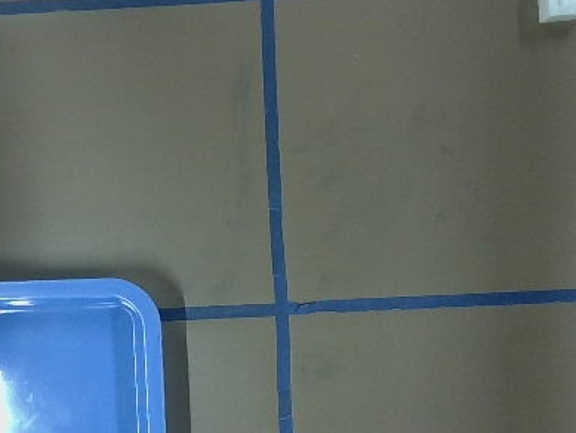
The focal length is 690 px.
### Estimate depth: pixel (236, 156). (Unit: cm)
52.3 centimeters

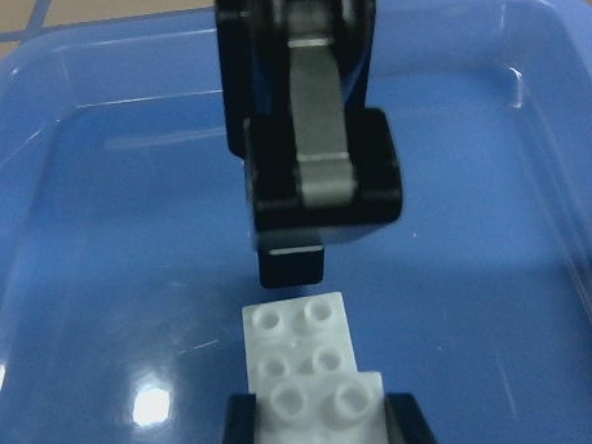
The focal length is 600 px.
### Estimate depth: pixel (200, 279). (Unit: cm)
22.1 centimeters

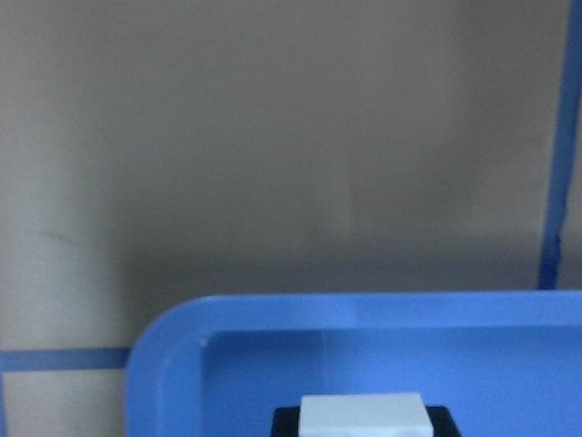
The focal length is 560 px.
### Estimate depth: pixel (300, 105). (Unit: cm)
23.0 centimeters

